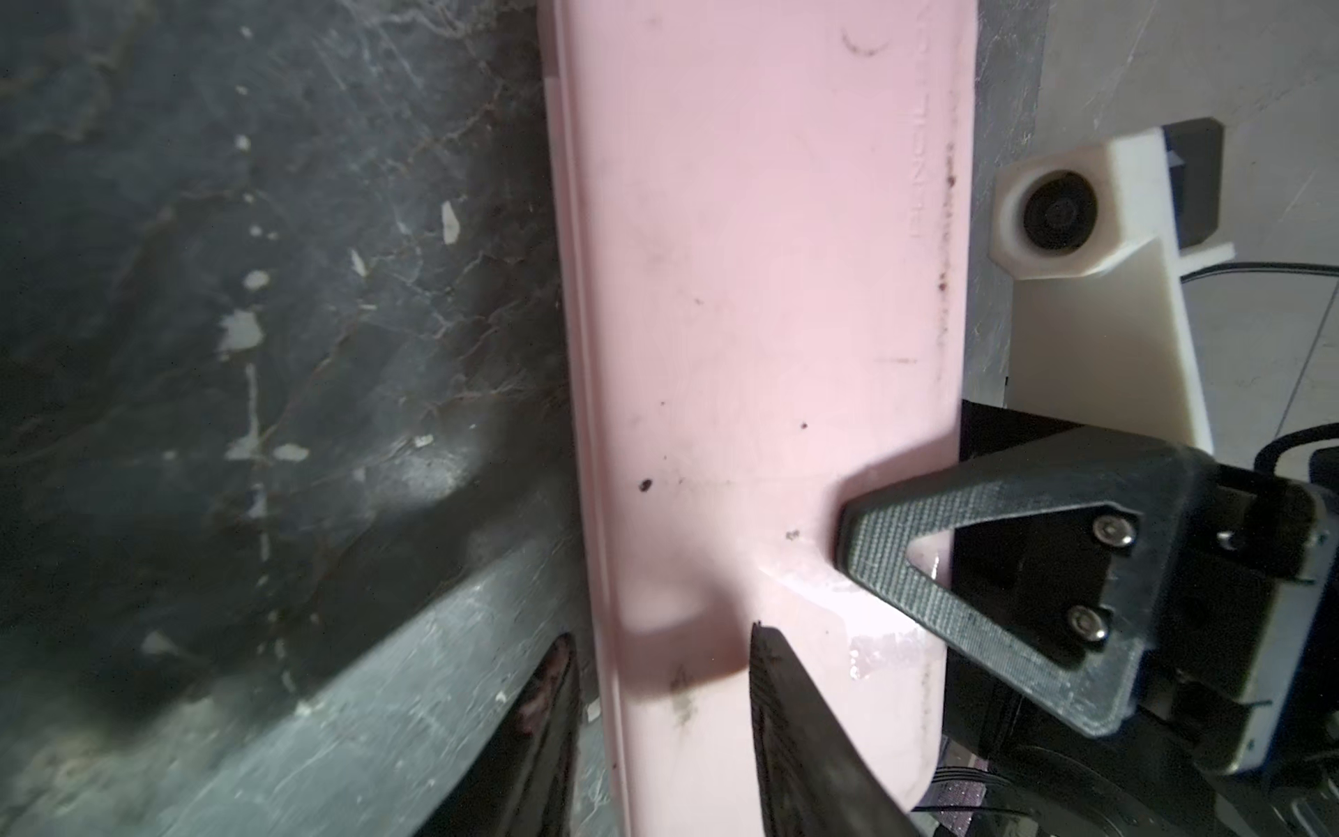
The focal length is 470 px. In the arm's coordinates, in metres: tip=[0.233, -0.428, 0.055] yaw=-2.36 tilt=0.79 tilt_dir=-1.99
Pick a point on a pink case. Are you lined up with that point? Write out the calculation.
Pink case: at (760, 132)
Where the gripper would land if lowered straight down: (664, 670)
Offset right in the image ≈ 0.019 m
Offset up in the image ≈ 0.096 m
Image right, in the arm's axes = (cos(yaw), sin(yaw)) = (cos(-2.36), sin(-2.36)) = (-0.710, -0.704)
Image up, in the arm's axes = (-sin(yaw), cos(yaw)) = (0.704, -0.710)
Move = offset right × image right + offset up × image up = 0.019 × (-0.710, -0.704) + 0.096 × (0.704, -0.710) = (0.054, -0.082) m
Goal = tip + move = (0.233, -0.428) + (0.054, -0.082) = (0.287, -0.510) m
Length of the move = √(0.054² + (-0.082)²) = 0.098 m
Lined up (within 0.02 m)? 0.098 ≥ 0.02, so no
